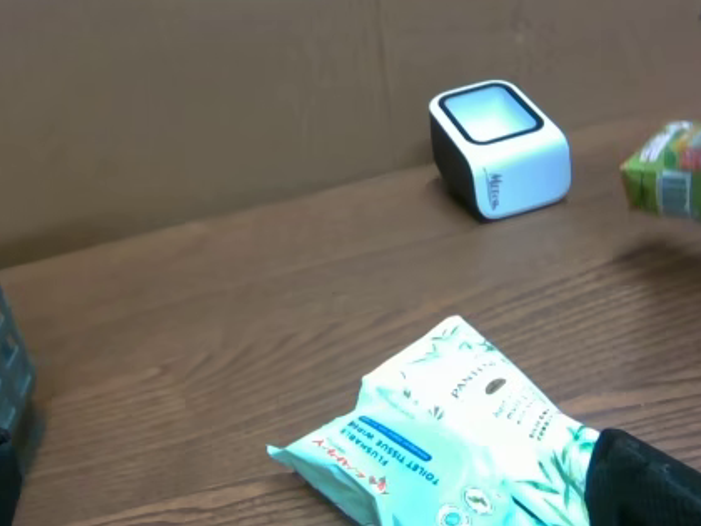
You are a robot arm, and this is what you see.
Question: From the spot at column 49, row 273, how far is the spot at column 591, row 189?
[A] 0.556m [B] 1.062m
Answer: A

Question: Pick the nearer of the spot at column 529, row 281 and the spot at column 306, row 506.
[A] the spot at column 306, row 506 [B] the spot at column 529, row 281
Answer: A

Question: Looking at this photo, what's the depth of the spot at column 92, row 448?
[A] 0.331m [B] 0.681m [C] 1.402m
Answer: A

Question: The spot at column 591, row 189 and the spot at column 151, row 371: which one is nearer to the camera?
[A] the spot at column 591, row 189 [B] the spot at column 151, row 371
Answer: B

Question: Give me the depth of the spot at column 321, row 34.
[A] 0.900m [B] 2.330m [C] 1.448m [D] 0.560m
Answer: D

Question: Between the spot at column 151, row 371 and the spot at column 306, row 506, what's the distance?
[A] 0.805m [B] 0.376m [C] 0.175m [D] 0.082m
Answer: C

